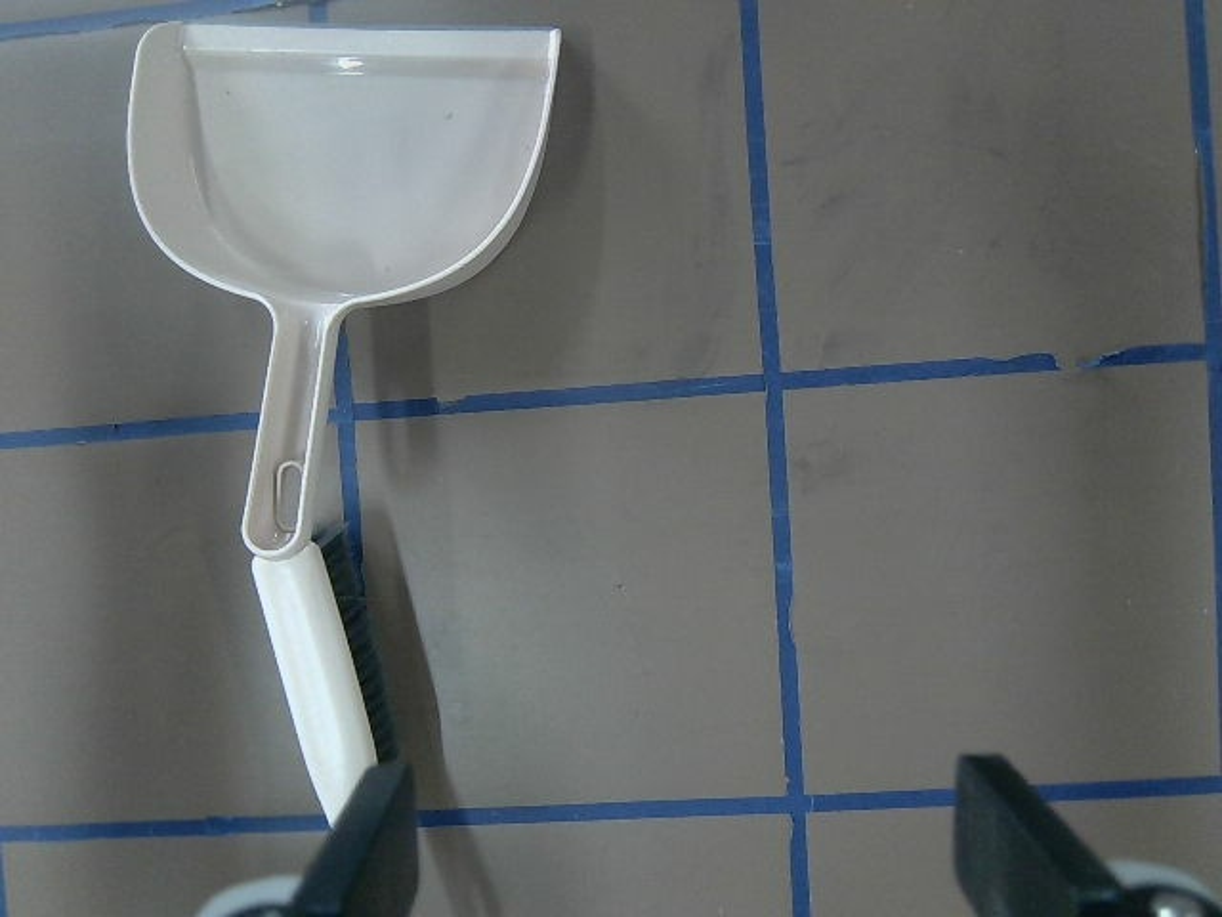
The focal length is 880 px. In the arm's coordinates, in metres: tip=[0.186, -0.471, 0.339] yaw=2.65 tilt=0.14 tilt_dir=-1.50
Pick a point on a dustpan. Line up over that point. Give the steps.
Dustpan: pixel (346, 165)
Where the gripper would land: (684, 575)
Error right in the image ~ -0.186 m
Error up in the image ~ 0.236 m
Image right, in the arm's axes = (cos(yaw), sin(yaw)) = (cos(2.65), sin(2.65)) = (-0.882, 0.472)
Image up, in the arm's axes = (-sin(yaw), cos(yaw)) = (-0.472, -0.882)
Move = error right * image right + error up * image up = -0.186 * (-0.882, 0.472) + 0.236 * (-0.472, -0.882) = (0.053, -0.296) m
Target = tip + move = (0.186, -0.471) + (0.053, -0.296) = (0.239, -0.767) m
Distance to move = sqrt(0.053**2 + (-0.296)**2) = 0.301 m
Lined up before the move (within 0.02 m)? 0.301 >= 0.02, so no
